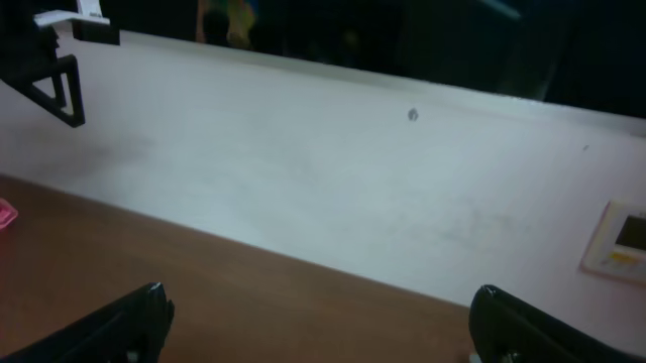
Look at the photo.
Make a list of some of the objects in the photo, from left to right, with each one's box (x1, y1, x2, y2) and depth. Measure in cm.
1. black metal bracket: [5, 49, 85, 128]; 33.9 cm
2. white digital thermostat: [581, 202, 646, 284]; 54.7 cm

